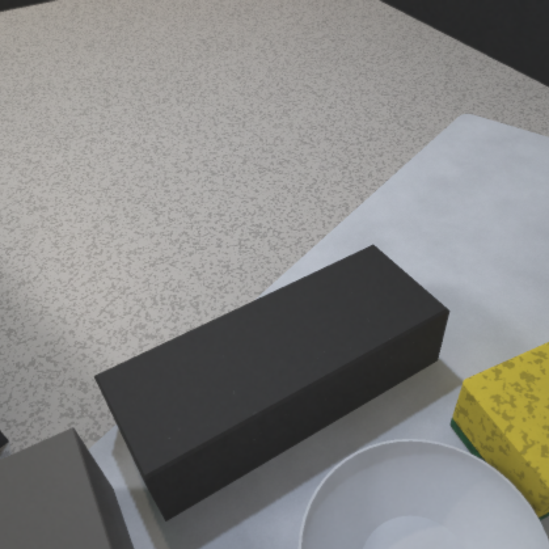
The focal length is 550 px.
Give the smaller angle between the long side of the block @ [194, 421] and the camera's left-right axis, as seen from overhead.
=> 31°
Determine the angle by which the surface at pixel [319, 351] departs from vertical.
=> 90°
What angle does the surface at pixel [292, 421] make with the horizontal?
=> 90°
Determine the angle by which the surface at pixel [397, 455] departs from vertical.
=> 34°
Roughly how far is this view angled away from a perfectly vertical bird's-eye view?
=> 47°
